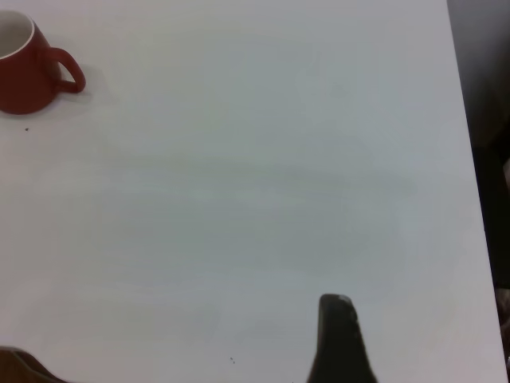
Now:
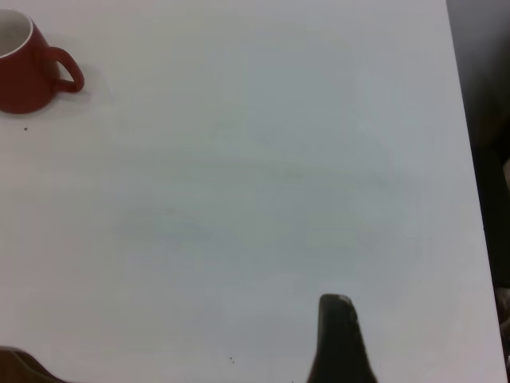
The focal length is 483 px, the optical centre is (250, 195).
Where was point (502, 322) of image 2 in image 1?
[502, 324]
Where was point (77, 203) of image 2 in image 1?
[78, 203]
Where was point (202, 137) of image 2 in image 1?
[203, 138]
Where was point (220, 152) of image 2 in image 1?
[220, 153]
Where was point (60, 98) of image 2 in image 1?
[62, 99]
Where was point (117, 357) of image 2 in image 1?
[117, 357]
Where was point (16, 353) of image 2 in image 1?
[16, 353]
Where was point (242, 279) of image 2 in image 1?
[242, 280]
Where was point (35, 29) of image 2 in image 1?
[36, 29]
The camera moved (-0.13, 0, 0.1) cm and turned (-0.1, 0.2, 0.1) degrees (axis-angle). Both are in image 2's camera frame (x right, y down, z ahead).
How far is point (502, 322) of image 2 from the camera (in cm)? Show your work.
Same point in image 1: (502, 324)
Lens distortion: small
Without the rotation = (502, 324) rotated by (0.1, -0.2, -0.1) degrees = (500, 322)
Parallax in x = 500 - 502 = -2 px, too small to triangulate
Estimated depth: about 55.3 cm
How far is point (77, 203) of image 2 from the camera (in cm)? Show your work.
Same point in image 1: (78, 203)
Lens distortion: small
Without the rotation = (78, 203) rotated by (0.1, -0.2, -0.1) degrees = (76, 202)
Parallax in x = 76 - 77 = -1 px, too small to triangulate
Estimated depth: about 52.4 cm
